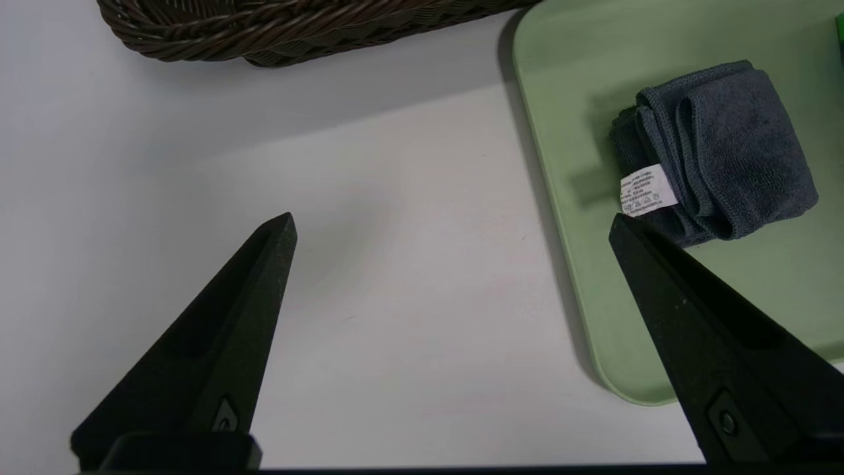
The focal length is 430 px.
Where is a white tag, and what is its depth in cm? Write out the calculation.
Pixel: (646, 189)
Edges: (620, 198), (668, 183)
Size in the image = sqrt((668 - 620)^2 + (198 - 183)^2) = 50 px
True size: about 2.9 cm
Depth = focal length * true size / size in the image = 430 * 2.9 / 50 = 24.9 cm
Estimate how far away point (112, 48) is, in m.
0.301
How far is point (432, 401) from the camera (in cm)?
27.6
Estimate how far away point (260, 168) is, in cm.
29.0
